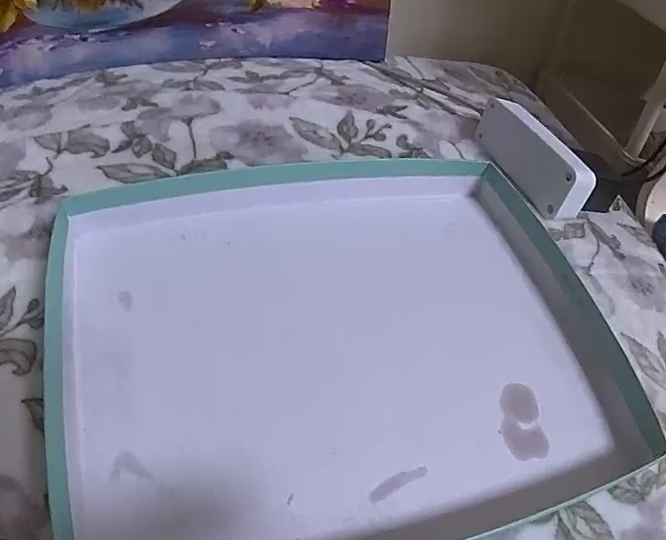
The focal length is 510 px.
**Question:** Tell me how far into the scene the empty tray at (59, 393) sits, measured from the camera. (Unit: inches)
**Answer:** 7.5

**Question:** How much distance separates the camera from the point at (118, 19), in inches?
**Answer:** 17.0

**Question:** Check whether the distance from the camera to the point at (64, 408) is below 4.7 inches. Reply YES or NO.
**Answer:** NO.

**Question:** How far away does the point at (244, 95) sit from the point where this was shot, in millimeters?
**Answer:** 422

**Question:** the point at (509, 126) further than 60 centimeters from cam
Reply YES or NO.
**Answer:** NO.

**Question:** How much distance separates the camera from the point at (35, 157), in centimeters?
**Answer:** 33.6

